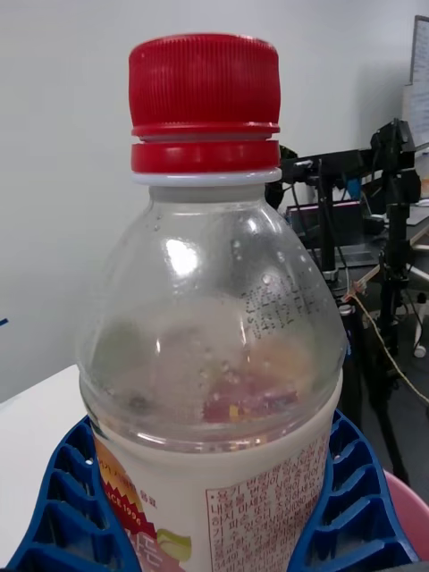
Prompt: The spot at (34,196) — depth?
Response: 1.26 metres.

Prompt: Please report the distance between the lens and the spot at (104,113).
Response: 1.36 metres.

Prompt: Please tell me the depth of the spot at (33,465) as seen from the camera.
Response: 0.65 metres.

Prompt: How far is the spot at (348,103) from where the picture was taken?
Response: 2.51 metres.

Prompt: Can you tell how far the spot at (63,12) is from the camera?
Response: 1.20 metres.

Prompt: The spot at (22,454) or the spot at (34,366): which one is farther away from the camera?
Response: The spot at (34,366).

